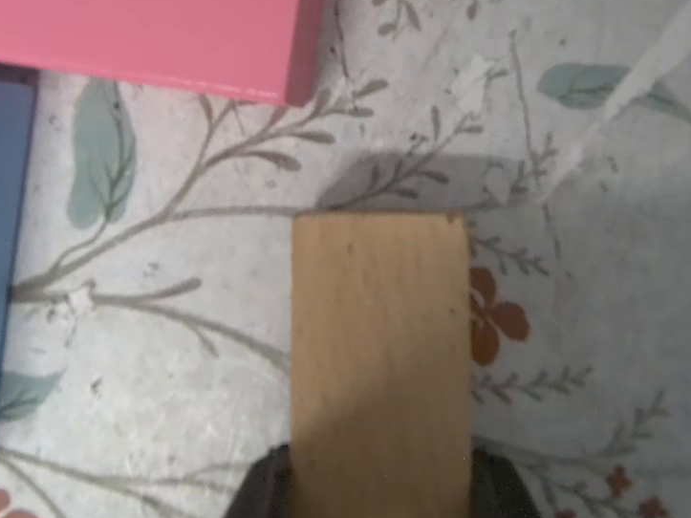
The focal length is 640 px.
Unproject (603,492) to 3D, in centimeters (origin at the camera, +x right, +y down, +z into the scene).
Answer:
(4.0, 3.3, 10.4)

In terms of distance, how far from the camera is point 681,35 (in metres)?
0.091

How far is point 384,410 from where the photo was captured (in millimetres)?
88

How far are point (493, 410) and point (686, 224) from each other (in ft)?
0.132

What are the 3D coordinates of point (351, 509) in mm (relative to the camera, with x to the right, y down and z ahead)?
(1, 29, 89)

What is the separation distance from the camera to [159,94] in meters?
0.107

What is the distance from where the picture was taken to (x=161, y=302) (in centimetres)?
11.2

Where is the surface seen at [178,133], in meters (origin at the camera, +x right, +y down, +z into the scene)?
(-0.028, -0.020, 0.107)

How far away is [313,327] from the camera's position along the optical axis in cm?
8.9

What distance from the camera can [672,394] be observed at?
0.329ft

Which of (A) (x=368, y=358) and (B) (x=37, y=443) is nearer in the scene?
(A) (x=368, y=358)

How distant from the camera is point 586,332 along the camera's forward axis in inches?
3.97

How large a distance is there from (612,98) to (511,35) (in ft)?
0.059

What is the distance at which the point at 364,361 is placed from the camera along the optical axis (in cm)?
8.8

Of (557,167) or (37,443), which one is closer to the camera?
(557,167)

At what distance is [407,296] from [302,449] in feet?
0.075

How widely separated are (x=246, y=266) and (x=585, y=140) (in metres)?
0.058

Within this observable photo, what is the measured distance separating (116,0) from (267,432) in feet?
0.220

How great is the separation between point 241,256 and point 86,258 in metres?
0.027

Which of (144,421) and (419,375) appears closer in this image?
(419,375)

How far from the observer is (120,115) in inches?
4.26
